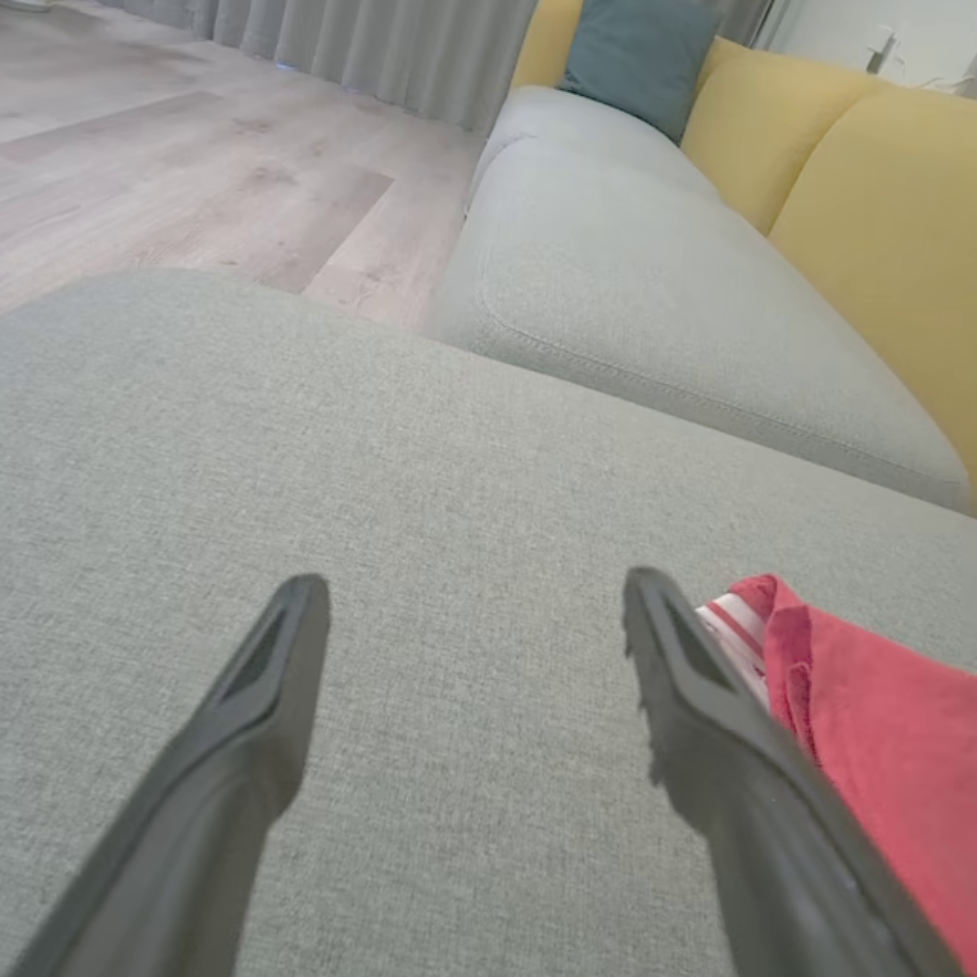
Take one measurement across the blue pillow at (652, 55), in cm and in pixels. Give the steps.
True span ≈ 42.9 cm
Opposite edges: (577, 30), (699, 71)
Span in pixels = √((699 - 577)² + (71 - 30)²) = 129 px
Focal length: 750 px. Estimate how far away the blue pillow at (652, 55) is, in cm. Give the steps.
Depth = focal length × true span / span in pixels = 750 × 42.9 / 129 = 249.4 cm
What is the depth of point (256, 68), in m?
3.121
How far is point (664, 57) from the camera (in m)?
2.437
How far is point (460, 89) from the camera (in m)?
3.395
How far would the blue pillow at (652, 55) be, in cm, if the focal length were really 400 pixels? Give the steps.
Depth = focal length × true span / span in pixels = 400 × 42.9 / 129 = 133.0 cm
